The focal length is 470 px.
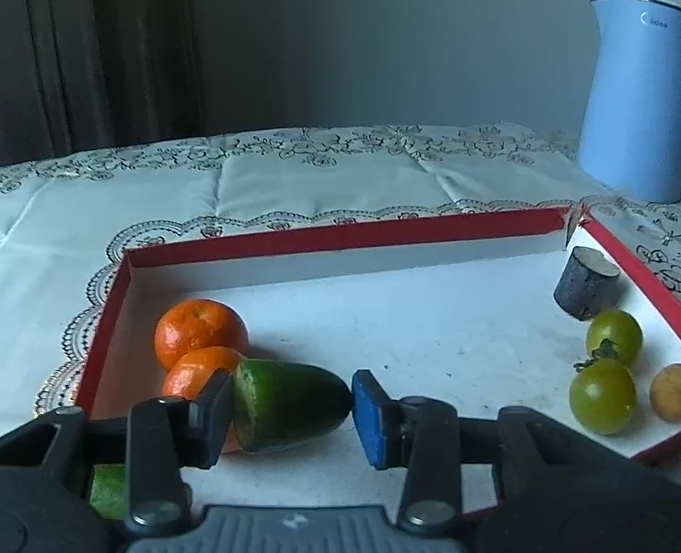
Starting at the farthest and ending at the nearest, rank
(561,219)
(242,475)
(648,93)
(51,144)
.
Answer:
(51,144) → (648,93) → (561,219) → (242,475)

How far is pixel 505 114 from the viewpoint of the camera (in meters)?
1.087

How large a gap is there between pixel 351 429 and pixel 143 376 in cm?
10.5

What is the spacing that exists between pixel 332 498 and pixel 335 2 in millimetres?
1116

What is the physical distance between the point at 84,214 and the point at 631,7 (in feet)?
1.916

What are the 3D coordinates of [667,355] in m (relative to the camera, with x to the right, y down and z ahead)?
(0.195, 0.047, 0.223)

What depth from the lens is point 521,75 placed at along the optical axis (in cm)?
102.6

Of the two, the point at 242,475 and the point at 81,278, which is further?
the point at 81,278

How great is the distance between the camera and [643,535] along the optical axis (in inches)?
1.94

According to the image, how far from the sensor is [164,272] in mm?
266

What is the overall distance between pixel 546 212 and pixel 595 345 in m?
0.123

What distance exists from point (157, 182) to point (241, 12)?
2.771 ft

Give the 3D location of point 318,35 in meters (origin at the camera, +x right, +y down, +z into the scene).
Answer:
(-0.044, -0.594, 1.044)

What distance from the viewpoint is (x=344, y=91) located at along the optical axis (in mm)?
1114

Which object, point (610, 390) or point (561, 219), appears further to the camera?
point (561, 219)

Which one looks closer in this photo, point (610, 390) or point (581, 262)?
point (610, 390)

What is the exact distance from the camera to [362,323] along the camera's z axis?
25.5 cm

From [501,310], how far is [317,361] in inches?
4.55

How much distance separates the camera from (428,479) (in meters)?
0.072

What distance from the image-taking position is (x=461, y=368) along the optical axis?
0.229 meters

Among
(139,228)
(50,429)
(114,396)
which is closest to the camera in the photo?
(50,429)

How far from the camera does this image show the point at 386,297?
0.899 feet

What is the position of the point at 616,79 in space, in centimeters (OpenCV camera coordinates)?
(30.7, -21.0, 41.1)
